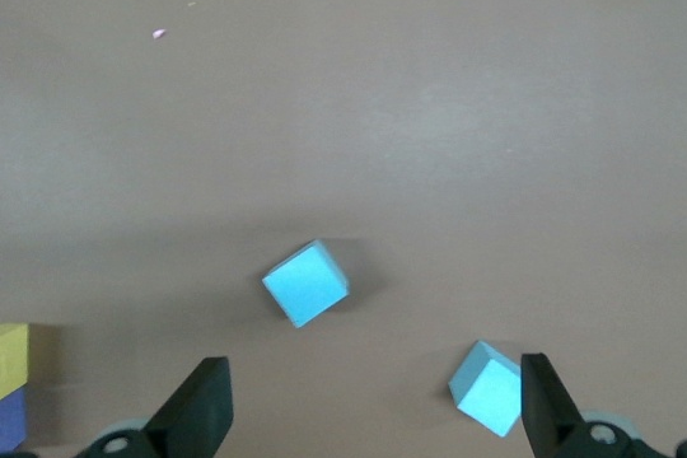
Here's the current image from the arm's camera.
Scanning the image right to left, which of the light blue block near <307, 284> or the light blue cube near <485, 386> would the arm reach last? the light blue block
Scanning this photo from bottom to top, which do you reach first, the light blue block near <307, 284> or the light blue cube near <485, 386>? the light blue cube
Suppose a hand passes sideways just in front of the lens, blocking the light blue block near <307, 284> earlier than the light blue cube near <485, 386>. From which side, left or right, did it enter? left
